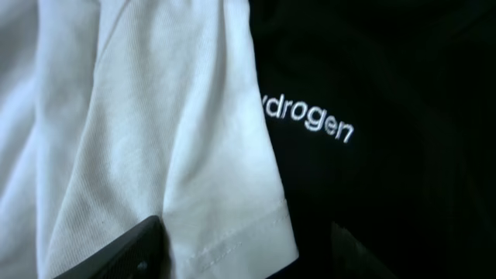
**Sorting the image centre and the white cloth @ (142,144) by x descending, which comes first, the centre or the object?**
The centre

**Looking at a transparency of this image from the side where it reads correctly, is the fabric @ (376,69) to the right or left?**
Right

